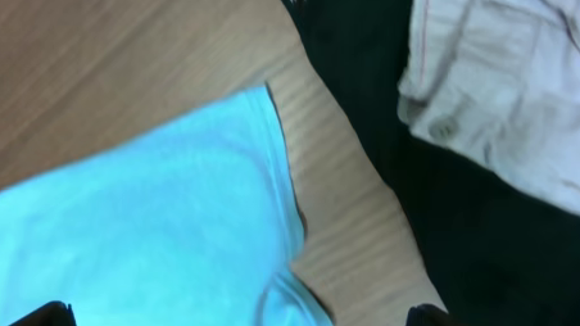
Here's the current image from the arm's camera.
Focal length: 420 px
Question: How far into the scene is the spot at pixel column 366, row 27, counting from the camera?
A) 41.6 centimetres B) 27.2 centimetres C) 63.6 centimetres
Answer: B

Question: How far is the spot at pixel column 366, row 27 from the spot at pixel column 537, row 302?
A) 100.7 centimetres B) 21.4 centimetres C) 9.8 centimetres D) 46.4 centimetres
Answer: B

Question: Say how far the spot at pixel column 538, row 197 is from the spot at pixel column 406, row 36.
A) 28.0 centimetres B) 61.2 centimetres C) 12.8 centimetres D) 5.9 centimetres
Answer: C

